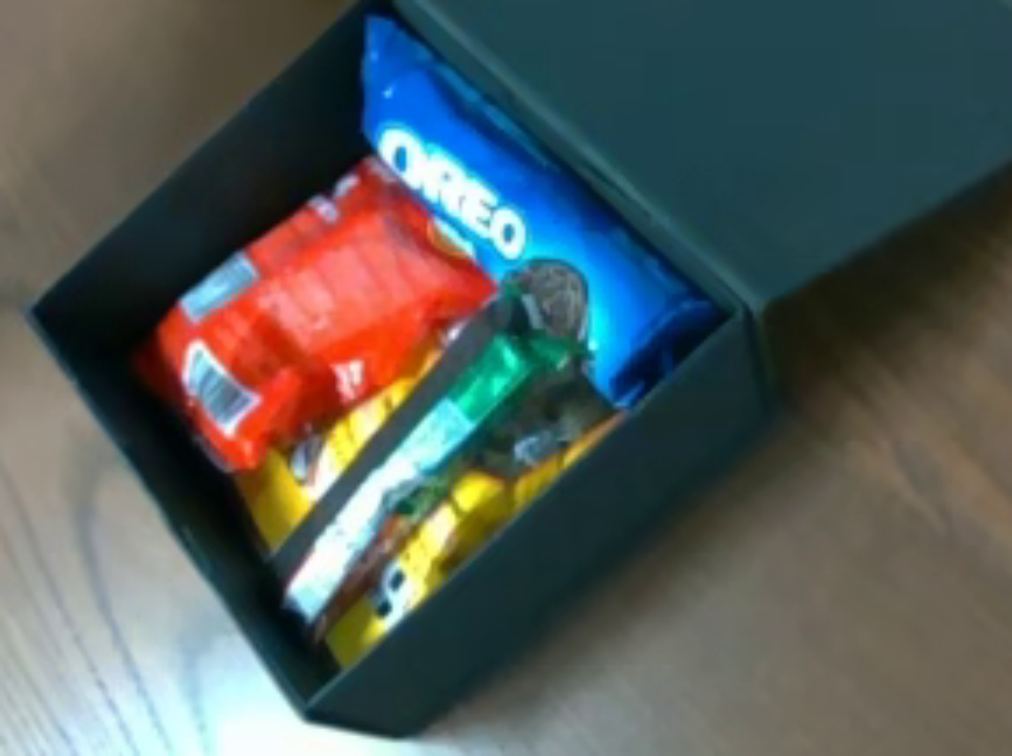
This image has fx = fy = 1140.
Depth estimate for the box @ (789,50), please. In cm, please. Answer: ~39.0 centimeters.
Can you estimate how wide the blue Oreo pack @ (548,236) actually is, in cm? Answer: ~3.7 centimeters.
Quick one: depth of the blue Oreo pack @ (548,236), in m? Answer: ~0.360 meters.
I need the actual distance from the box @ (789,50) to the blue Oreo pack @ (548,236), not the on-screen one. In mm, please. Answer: ~114 millimeters.
